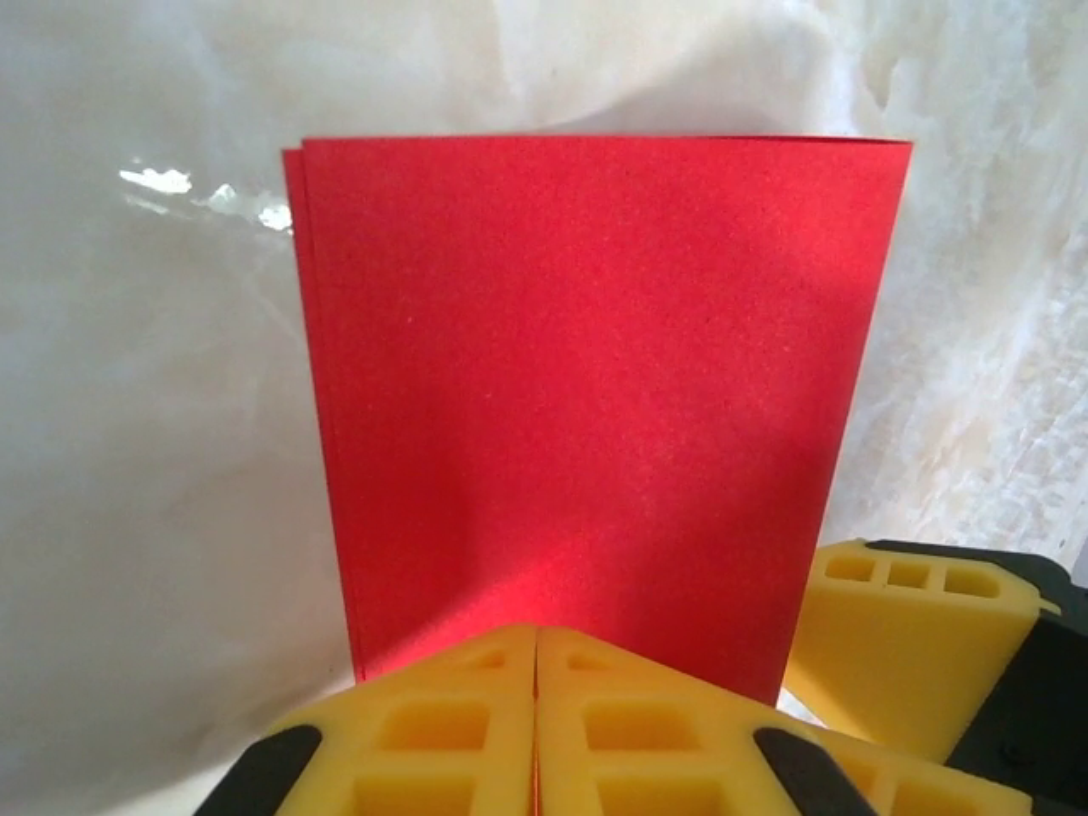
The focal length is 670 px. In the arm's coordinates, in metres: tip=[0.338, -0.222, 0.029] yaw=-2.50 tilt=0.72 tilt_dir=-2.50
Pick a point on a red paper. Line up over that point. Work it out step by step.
Red paper: at (587, 344)
Going straight down, the gripper lands at: (501, 624)
Offset right in the picture ≈ 0.013 m
Offset up in the picture ≈ 0.041 m
Picture right, in the arm's axes = (cos(yaw), sin(yaw)) = (cos(-2.50), sin(-2.50)) = (-0.801, -0.598)
Picture up, in the arm's axes = (-sin(yaw), cos(yaw)) = (0.598, -0.801)
Move = offset right * picture right + offset up * picture up = 0.013 * (-0.801, -0.598) + 0.041 * (0.598, -0.801) = (0.014, -0.041) m
Goal = tip + move = (0.338, -0.222) + (0.014, -0.041) = (0.352, -0.263) m
Distance to move = sqrt(0.014^2 + (-0.041)^2) = 0.043 m
Already lined up (within 0.02 m)? 0.043 >= 0.02, so no
